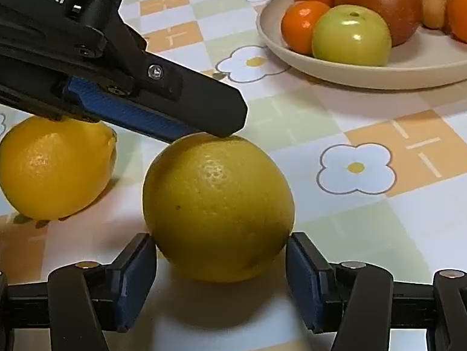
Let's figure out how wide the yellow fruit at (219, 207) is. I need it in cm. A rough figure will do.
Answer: Something like 5 cm.
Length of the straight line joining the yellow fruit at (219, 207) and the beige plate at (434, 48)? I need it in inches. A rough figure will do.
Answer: Straight line: 9 in.
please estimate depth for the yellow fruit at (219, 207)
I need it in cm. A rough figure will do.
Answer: I'd estimate 13 cm.
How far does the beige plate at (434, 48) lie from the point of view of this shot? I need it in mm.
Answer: I'd say 279 mm.
